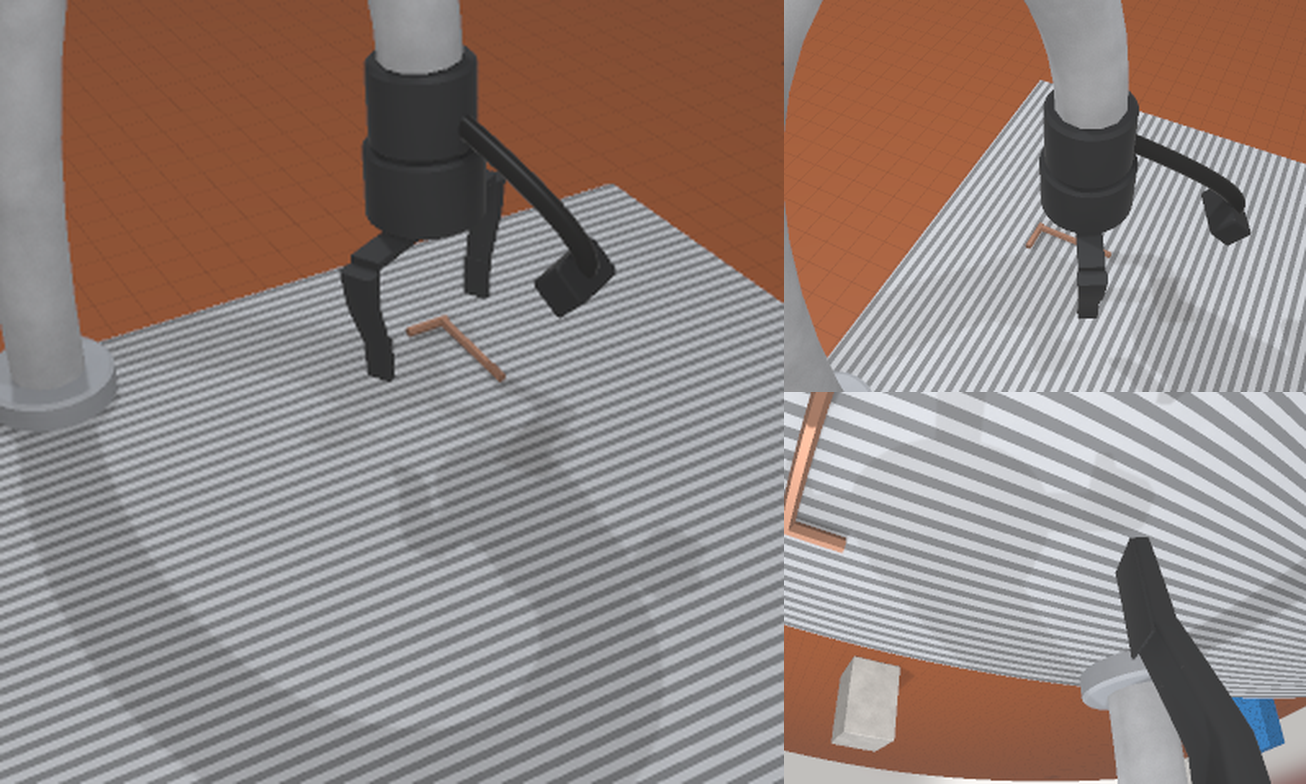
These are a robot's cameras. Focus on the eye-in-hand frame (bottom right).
Comparing the point at (881, 637) with the hex key seen at (801, 466), the object at greater depth is the point at (881, 637).
Along the camera's viewing axis, the point at (844, 617) is 25 cm out.
Of the two, the point at (994, 649) and the point at (844, 715), the one nearest the camera is the point at (994, 649).
The image puts the point at (1275, 396) at a depth of 14 cm.
